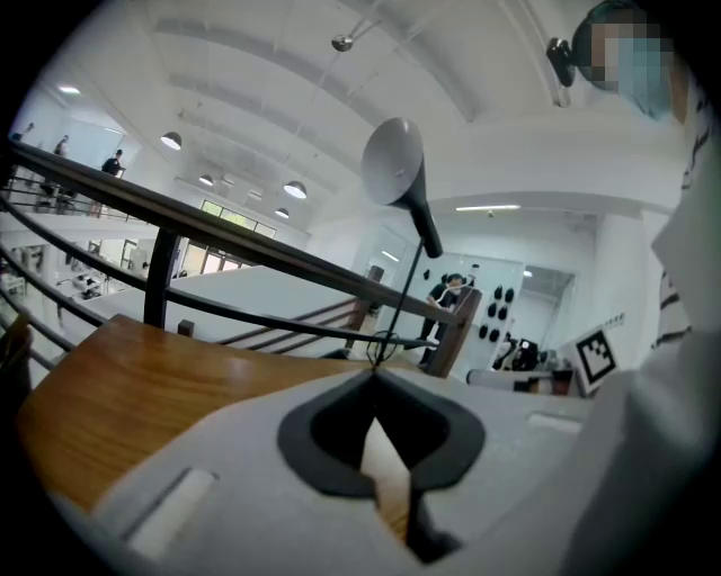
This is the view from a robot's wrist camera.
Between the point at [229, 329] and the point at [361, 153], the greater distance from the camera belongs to the point at [361, 153].
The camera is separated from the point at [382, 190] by 0.28m.
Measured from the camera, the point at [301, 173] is 4.23m away.
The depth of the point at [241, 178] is 4.25m.
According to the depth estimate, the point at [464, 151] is 1.62m from the camera.
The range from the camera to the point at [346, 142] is 3.07m.
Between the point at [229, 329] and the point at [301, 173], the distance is 4.65m.
